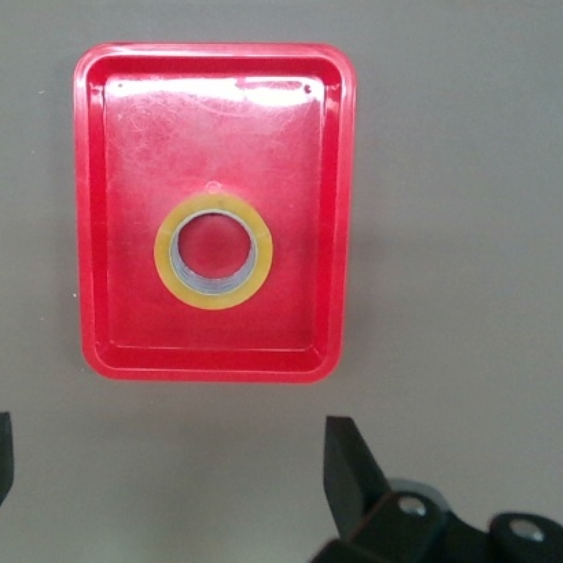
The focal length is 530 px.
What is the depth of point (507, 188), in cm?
53.4
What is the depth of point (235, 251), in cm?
55.2
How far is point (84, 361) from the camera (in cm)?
58.0
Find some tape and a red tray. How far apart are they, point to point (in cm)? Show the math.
Tape: pixel (201, 291), depth: about 50.9 cm
Red tray: pixel (228, 136), depth: about 53.2 cm
Offset across the image: about 15.5 cm
Depth offset = 53.2 - 50.9 = 2.3 cm
Total distance = sqrt(offset across the image^2 + depth offset^2) = sqrt(15.5^2 + 2.3^2) = 15.7 cm
